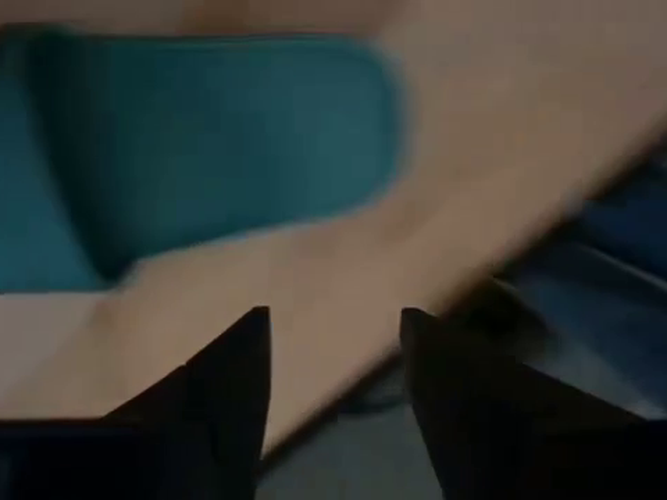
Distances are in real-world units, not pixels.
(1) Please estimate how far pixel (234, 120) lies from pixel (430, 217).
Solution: 121 millimetres.
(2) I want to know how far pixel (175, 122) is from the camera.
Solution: 166 millimetres.
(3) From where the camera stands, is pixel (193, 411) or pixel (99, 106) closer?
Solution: Pixel (193, 411).
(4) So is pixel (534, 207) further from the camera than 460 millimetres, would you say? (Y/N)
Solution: N.
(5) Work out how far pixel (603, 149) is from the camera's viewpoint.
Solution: 257 millimetres.
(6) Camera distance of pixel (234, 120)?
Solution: 172 millimetres.
